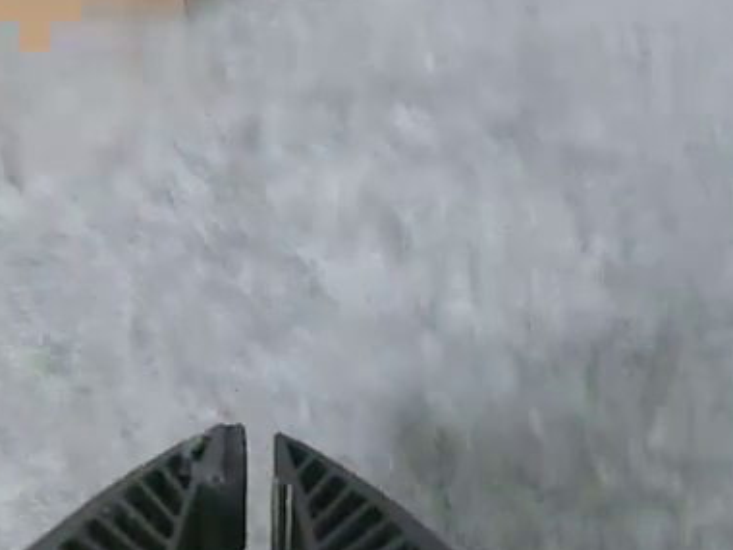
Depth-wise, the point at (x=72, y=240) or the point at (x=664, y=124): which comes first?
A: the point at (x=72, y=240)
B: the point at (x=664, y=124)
A
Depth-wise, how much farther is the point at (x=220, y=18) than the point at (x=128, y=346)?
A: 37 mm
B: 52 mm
B
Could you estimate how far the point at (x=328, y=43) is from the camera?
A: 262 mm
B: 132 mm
A
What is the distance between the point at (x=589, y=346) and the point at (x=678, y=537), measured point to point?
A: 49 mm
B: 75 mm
A
